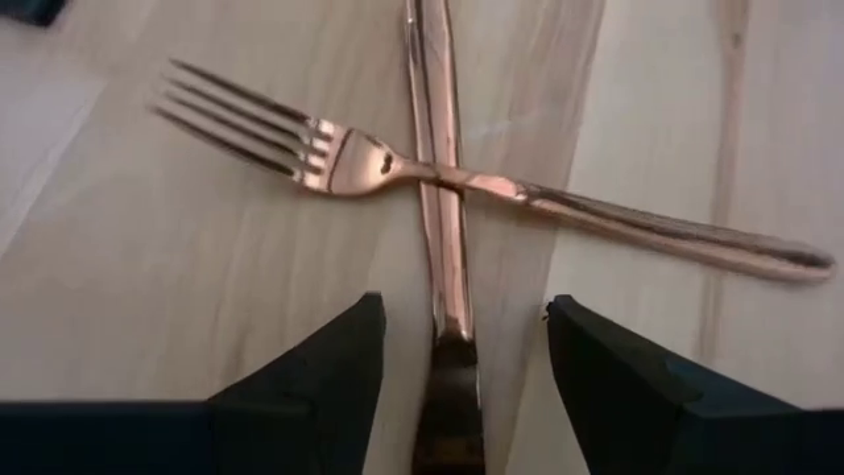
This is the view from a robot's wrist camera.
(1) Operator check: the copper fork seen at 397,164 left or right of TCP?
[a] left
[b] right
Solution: a
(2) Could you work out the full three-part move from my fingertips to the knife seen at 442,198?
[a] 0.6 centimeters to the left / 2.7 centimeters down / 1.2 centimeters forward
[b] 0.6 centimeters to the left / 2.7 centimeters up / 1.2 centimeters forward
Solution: b
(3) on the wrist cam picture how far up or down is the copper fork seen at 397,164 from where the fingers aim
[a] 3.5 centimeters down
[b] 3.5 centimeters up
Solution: b
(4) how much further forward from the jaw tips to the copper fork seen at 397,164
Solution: 1.5 centimeters
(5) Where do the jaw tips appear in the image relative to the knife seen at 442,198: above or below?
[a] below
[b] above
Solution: a
